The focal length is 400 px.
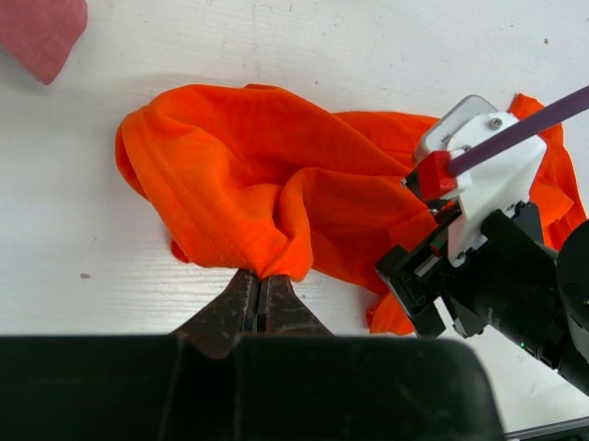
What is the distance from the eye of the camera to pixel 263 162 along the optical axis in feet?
1.045

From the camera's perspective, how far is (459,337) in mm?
450

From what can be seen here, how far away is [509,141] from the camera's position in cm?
16.6

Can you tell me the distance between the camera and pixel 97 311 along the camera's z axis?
0.297m

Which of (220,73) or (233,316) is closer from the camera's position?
(233,316)

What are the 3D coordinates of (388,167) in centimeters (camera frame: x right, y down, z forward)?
(8.4, -4.7, 35.8)

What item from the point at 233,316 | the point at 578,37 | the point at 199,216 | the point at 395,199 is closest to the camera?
the point at 233,316

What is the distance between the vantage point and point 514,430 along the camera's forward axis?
517mm

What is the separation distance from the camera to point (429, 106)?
0.399m

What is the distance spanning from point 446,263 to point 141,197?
0.222 meters

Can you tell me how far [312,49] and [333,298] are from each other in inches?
8.95

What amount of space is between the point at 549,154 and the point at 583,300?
36.8 cm

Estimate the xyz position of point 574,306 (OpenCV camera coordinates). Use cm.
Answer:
(9.8, 3.0, 14.0)

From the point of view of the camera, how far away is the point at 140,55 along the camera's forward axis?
289 millimetres

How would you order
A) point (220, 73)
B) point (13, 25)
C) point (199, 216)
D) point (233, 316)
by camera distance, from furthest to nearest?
point (220, 73) → point (13, 25) → point (199, 216) → point (233, 316)

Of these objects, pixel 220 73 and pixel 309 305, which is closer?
pixel 220 73

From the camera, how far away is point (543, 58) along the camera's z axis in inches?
17.86

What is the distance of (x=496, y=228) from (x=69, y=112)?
0.287 meters

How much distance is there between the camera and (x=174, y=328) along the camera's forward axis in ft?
1.059

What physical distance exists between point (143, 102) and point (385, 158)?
0.207 meters

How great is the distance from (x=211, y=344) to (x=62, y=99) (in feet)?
0.892

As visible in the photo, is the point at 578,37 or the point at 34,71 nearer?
the point at 34,71

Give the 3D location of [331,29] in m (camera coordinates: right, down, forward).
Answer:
(0.032, -0.167, 0.347)
